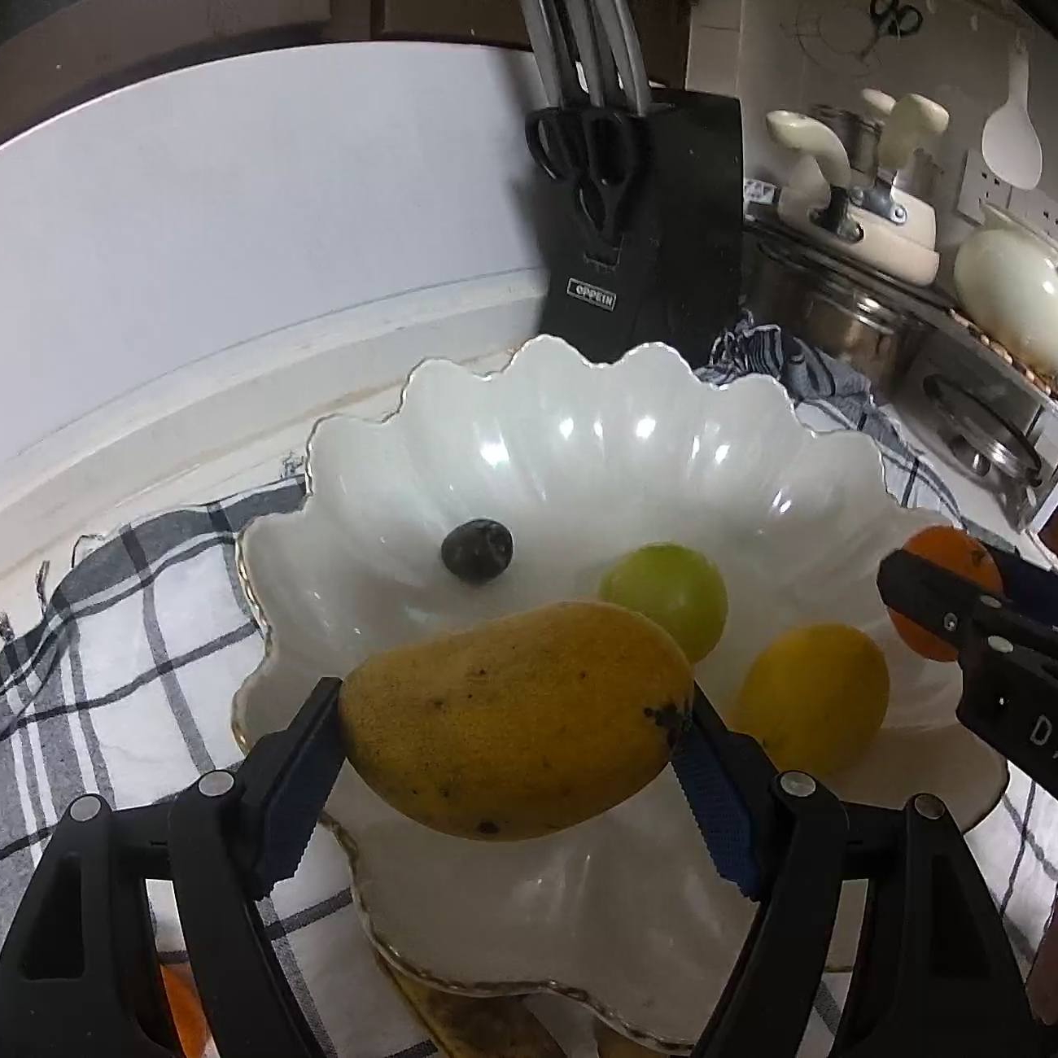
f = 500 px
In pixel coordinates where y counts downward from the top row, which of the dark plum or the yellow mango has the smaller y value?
the dark plum
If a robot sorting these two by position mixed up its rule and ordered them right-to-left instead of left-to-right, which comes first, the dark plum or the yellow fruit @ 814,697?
the yellow fruit
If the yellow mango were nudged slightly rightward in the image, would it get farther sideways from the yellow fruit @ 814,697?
no
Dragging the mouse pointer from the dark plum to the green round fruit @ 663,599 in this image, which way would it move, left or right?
right
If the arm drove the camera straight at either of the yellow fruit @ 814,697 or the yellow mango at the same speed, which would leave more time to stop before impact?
the yellow fruit
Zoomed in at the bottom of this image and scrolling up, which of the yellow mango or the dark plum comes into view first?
the yellow mango
